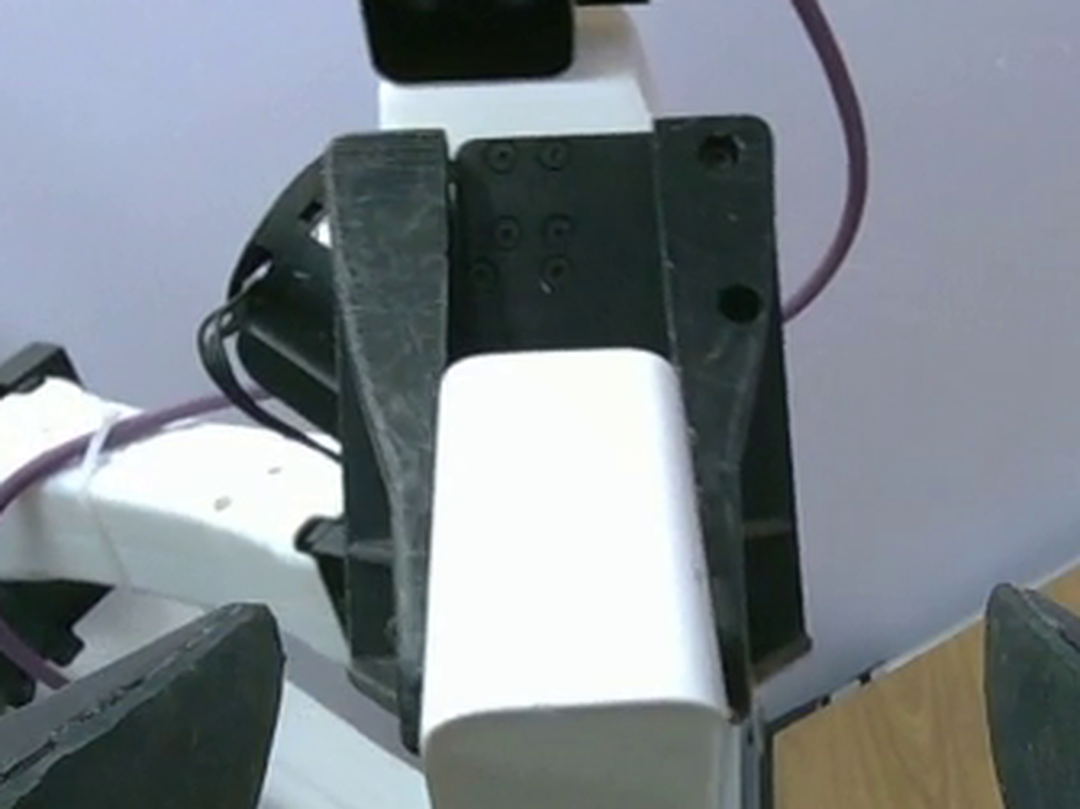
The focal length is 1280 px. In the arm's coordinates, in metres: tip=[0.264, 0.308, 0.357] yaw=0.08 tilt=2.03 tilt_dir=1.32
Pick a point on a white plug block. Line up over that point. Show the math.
White plug block: pixel (578, 723)
Going straight down, the gripper lands at: (629, 621)
Offset right in the image ~ -0.005 m
Offset up in the image ~ -0.020 m
Image right, in the arm's axes = (cos(yaw), sin(yaw)) = (cos(0.08), sin(0.08)) = (0.997, 0.080)
Image up, in the arm's axes = (-sin(yaw), cos(yaw)) = (-0.080, 0.997)
Move = offset right * image right + offset up * image up = -0.005 * (0.997, 0.080) + (-0.020) * (-0.080, 0.997) = (-0.003, -0.020) m
Target = tip + move = (0.264, 0.308) + (-0.003, -0.020) = (0.261, 0.288) m
Length of the move = sqrt((-0.003)**2 + (-0.020)**2) = 0.02022 m
Already lined up (within 0.02 m)? 0.02022 >= 0.02, so no
